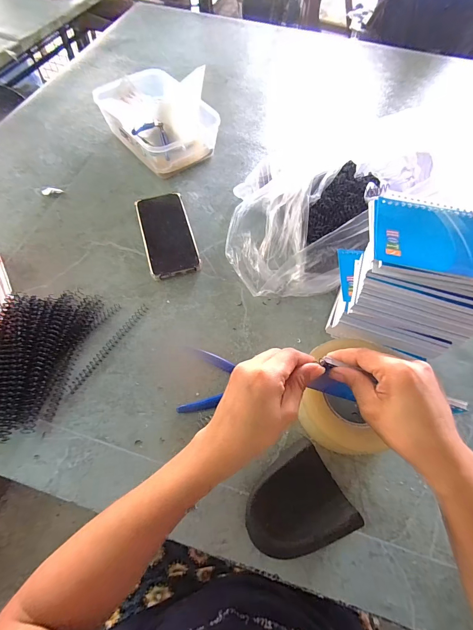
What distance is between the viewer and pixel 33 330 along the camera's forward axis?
39.4 cm

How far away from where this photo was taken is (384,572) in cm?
32.2

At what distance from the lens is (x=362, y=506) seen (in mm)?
349

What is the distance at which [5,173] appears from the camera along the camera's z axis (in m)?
0.586

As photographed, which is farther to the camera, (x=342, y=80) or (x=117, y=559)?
(x=342, y=80)

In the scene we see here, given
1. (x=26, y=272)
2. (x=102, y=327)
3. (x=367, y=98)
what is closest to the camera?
(x=102, y=327)

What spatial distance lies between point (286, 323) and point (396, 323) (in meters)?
0.144

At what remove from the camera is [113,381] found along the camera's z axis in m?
0.405

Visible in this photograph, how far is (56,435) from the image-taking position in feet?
1.224

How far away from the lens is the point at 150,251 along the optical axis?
1.621ft

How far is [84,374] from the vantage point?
0.406 meters

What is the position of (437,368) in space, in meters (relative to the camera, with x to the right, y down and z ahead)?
(0.289, 0.077, 0.436)

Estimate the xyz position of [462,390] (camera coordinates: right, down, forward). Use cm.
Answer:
(31.0, 10.4, 41.7)

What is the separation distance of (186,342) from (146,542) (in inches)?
9.21

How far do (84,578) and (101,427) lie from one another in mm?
171

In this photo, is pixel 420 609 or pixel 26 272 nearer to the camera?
pixel 420 609

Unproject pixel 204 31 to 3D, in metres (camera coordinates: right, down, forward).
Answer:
(-0.096, -0.839, 0.899)

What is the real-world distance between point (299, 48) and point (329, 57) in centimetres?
11.7

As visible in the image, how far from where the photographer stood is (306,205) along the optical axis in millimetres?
480

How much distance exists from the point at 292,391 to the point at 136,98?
2.335 feet

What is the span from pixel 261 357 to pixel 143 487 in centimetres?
14.9

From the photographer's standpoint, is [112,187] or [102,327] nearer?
[102,327]

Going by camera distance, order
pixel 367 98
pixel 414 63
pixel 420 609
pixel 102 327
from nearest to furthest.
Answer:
pixel 420 609
pixel 102 327
pixel 367 98
pixel 414 63
